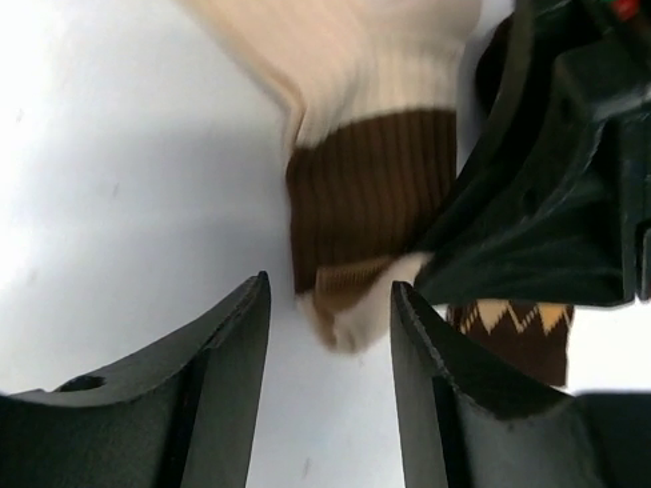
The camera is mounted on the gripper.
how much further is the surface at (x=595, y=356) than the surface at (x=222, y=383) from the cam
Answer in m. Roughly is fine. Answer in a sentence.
The depth of the surface at (x=595, y=356) exceeds that of the surface at (x=222, y=383) by 0.20 m.
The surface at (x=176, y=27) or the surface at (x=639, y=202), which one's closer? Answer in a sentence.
In the comparison between the surface at (x=639, y=202) and the surface at (x=176, y=27), the closer to the camera is the surface at (x=639, y=202).
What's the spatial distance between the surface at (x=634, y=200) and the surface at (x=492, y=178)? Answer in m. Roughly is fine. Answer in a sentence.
Taking depth into account, the surface at (x=634, y=200) and the surface at (x=492, y=178) are 0.05 m apart.
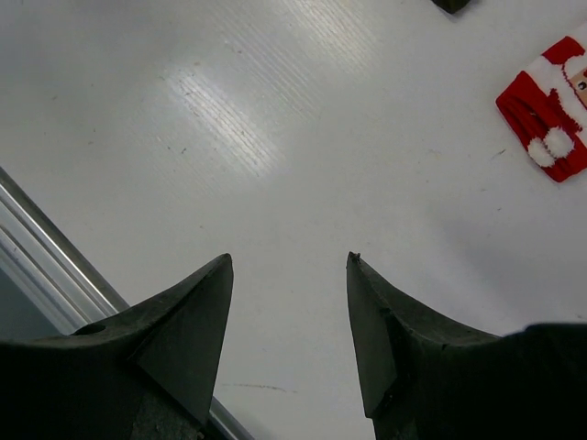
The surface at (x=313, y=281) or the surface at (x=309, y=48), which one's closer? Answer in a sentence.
In the comparison between the surface at (x=309, y=48) and the surface at (x=313, y=281), the closer to the camera is the surface at (x=309, y=48).
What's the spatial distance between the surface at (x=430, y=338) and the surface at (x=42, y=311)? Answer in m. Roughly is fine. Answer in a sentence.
Taking depth into account, the surface at (x=430, y=338) and the surface at (x=42, y=311) are 0.51 m apart.
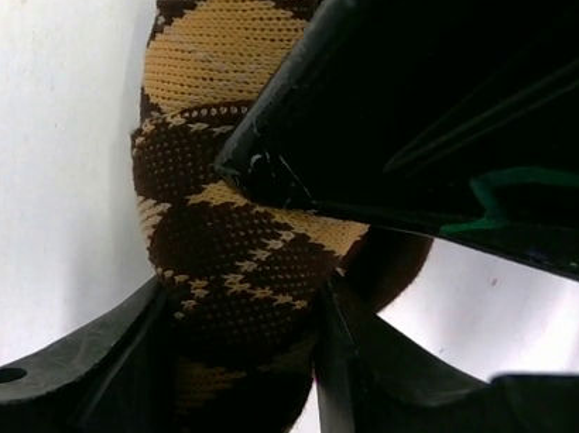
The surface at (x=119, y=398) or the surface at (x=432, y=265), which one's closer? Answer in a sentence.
In the comparison between the surface at (x=432, y=265) and the surface at (x=119, y=398), the closer to the camera is the surface at (x=119, y=398).
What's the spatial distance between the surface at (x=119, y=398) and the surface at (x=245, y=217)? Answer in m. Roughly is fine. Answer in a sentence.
Taking depth into account, the surface at (x=119, y=398) and the surface at (x=245, y=217) are 0.04 m apart.
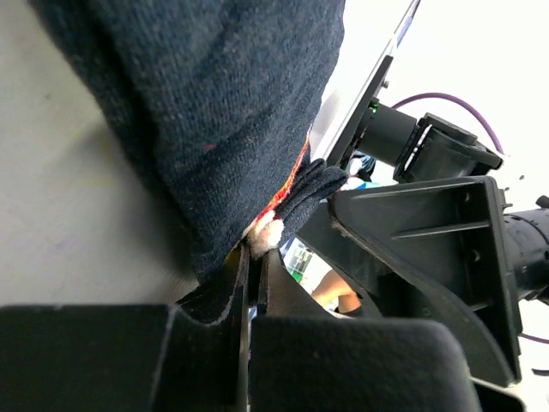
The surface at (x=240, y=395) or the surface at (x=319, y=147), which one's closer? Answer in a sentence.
In the comparison between the surface at (x=319, y=147) and the surface at (x=240, y=395), the closer to the camera is the surface at (x=240, y=395).
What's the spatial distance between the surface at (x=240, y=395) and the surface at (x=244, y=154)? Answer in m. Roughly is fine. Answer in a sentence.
Taking depth into account, the surface at (x=240, y=395) and the surface at (x=244, y=154) are 0.07 m apart.
